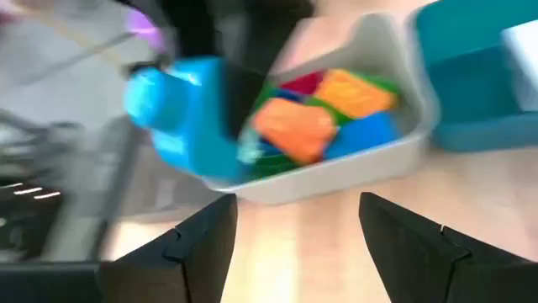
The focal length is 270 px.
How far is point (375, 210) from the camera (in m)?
0.092
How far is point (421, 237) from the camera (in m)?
0.068
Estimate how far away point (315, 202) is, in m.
0.281
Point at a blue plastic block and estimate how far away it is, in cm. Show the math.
Pixel: (366, 133)
Endpoints: (330, 144), (393, 124)
Size in pixels = √((393 - 330)² + (144 - 124)²) = 66 px
Real size ≈ 5.0 cm
Distance = focal length × real size / size in pixels = 270 × 5.0 / 66 = 20.5 cm
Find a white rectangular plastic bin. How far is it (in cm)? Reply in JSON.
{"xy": [372, 53], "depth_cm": 26.6}
